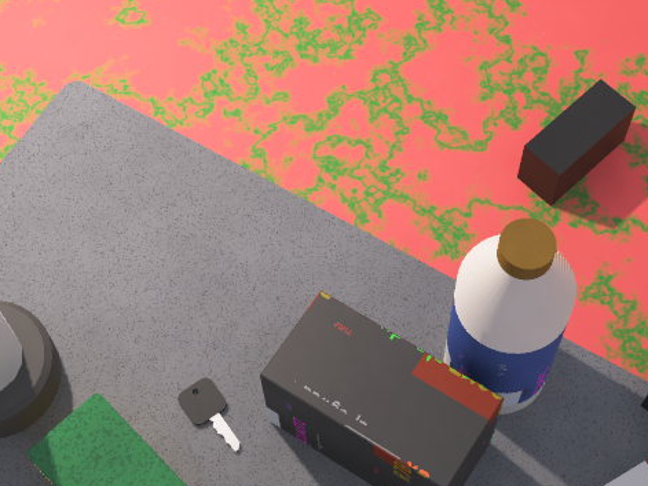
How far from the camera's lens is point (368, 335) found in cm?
72.8

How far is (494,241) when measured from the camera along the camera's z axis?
0.691m

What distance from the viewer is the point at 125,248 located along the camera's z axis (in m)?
0.852

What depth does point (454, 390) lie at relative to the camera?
2.334ft

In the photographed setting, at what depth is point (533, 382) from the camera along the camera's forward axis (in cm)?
75.1

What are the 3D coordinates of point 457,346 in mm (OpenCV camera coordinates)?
(79, 61, 738)

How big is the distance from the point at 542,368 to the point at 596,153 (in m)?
0.184

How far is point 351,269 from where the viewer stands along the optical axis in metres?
0.841

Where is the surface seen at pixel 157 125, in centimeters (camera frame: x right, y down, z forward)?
(-11.9, -8.4, 89.6)

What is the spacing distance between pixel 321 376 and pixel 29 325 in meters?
0.201

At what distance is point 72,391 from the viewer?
0.806 m

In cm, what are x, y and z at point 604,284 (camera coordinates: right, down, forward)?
(18.7, 2.8, 83.2)

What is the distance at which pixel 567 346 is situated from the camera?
811 millimetres

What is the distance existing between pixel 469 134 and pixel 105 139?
0.260 m

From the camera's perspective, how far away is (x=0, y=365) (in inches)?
29.51

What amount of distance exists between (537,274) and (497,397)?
0.093 meters
